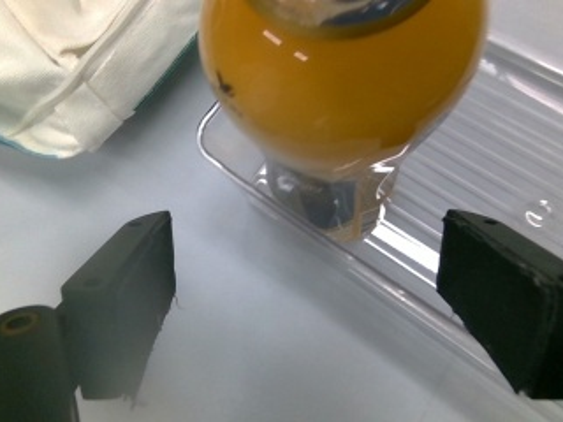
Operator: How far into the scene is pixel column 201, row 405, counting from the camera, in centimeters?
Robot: 19.1cm
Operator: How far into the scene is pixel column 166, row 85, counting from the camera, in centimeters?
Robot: 23.2cm
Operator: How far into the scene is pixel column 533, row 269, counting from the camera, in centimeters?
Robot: 7.2cm
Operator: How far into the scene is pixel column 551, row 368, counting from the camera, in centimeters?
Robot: 7.0cm
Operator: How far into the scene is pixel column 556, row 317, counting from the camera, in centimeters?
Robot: 6.8cm
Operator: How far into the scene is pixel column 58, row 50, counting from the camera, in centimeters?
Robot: 17.2cm
